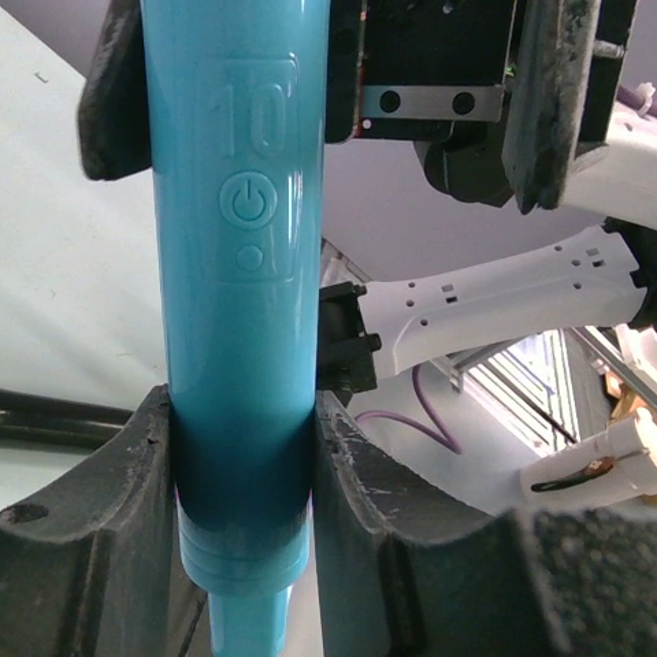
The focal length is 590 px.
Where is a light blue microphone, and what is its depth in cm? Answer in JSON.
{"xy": [234, 51], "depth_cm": 9.5}
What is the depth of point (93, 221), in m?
0.550
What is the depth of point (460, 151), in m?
0.249
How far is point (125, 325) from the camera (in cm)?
50.8
